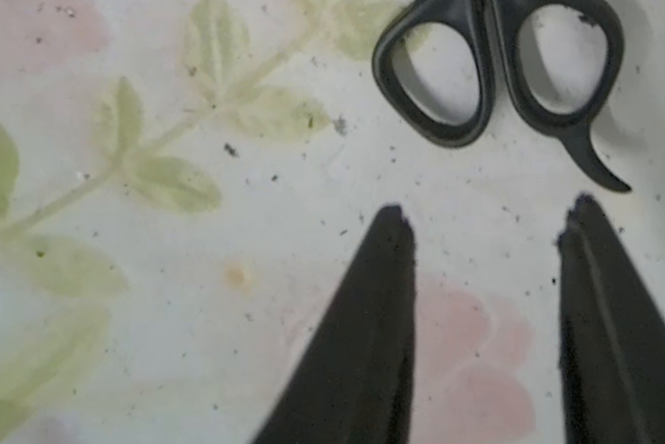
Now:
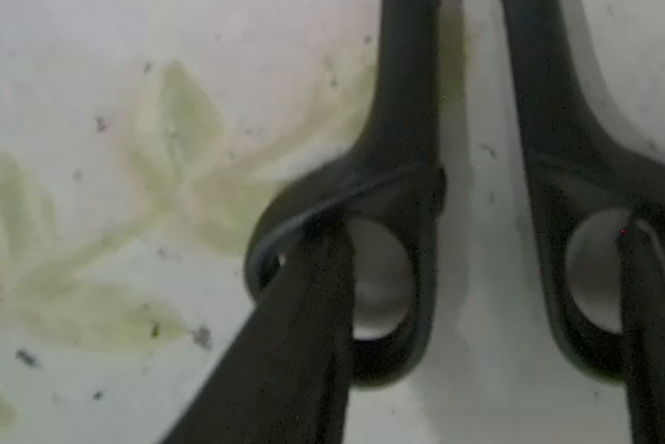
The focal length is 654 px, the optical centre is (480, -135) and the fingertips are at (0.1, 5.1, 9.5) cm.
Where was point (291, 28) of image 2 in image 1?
out of view
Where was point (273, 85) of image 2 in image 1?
out of view
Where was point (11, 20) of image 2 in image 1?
out of view
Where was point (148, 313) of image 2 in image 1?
[305, 108]
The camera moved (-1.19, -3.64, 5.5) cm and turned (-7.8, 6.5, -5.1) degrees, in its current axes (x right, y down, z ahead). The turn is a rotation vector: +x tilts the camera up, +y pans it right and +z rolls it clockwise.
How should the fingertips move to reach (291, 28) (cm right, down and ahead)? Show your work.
Same point in image 1: out of view, so can't triangulate
Estimated depth ≈ 8.7 cm
Right of the camera ≈ -2.5 cm
Down from the camera ≈ 2.0 cm
Offset = (right, down, depth) − fingertips = (-2.5, 2.0, 8.7) − (0.1, 5.1, 9.5) = (-2.6, -3.1, -0.8) cm
Between the fingers? no
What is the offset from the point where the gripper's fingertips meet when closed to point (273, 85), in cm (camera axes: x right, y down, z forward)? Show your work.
Same point in image 1: out of view, so can't triangulate
Estimated depth ≈ 9.0 cm
Right of the camera ≈ -2.8 cm
Down from the camera ≈ 2.8 cm
Offset = (right, down, depth) − fingertips = (-2.8, 2.8, 9.0) − (0.1, 5.1, 9.5) = (-2.9, -2.3, -0.5) cm
Between the fingers? no
